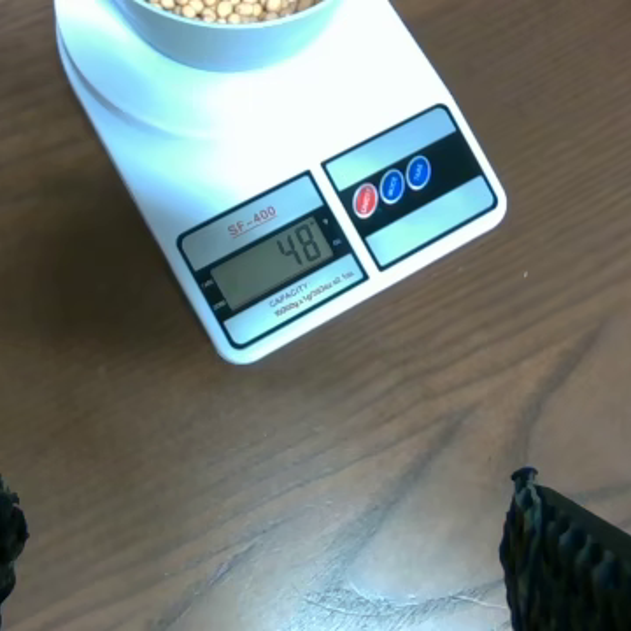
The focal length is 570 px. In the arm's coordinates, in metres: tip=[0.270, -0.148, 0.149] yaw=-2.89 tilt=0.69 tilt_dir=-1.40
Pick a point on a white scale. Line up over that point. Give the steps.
White scale: pixel (304, 167)
Where the gripper would land: (238, 474)
Error right in the image ~ 0.026 m
Error up in the image ~ 0.133 m
Image right, in the arm's axes = (cos(yaw), sin(yaw)) = (cos(-2.89), sin(-2.89)) = (-0.969, -0.249)
Image up, in the arm's axes = (-sin(yaw), cos(yaw)) = (0.249, -0.969)
Move = error right * image right + error up * image up = 0.026 * (-0.969, -0.249) + 0.133 * (0.249, -0.969) = (0.008, -0.135) m
Goal = tip + move = (0.270, -0.148) + (0.008, -0.135) = (0.278, -0.283) m
Distance to move = sqrt(0.008**2 + (-0.135)**2) = 0.135 m
Lined up to begin with (within 0.02 m)? 0.135 >= 0.02, so no
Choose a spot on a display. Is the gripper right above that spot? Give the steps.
Display: pixel (291, 251)
Where the gripper would land: (238, 474)
Error right in the image ~ 0.021 m
Error up in the image ~ 0.095 m
Image right, in the arm's axes = (cos(yaw), sin(yaw)) = (cos(-2.89), sin(-2.89)) = (-0.969, -0.249)
Image up, in the arm's axes = (-sin(yaw), cos(yaw)) = (0.249, -0.969)
Move = error right * image right + error up * image up = 0.021 * (-0.969, -0.249) + 0.095 * (0.249, -0.969) = (0.003, -0.097) m
Goal = tip + move = (0.270, -0.148) + (0.003, -0.097) = (0.273, -0.245) m
Distance to move = sqrt(0.003**2 + (-0.097)**2) = 0.097 m
Lined up (within 0.02 m)? 0.097 >= 0.02, so no
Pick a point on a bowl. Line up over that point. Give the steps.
Bowl: pixel (205, 44)
Where the gripper would land: (238, 474)
Error right in the image ~ -0.017 m
Error up in the image ~ 0.154 m
Image right, in the arm's axes = (cos(yaw), sin(yaw)) = (cos(-2.89), sin(-2.89)) = (-0.969, -0.249)
Image up, in the arm's axes = (-sin(yaw), cos(yaw)) = (0.249, -0.969)
Move = error right * image right + error up * image up = -0.017 * (-0.969, -0.249) + 0.154 * (0.249, -0.969) = (0.055, -0.145) m
Goal = tip + move = (0.270, -0.148) + (0.055, -0.145) = (0.325, -0.293) m
Distance to move = sqrt(0.055**2 + (-0.145)**2) = 0.155 m
Lined up to begin with (within 0.02 m)? 0.155 >= 0.02, so no
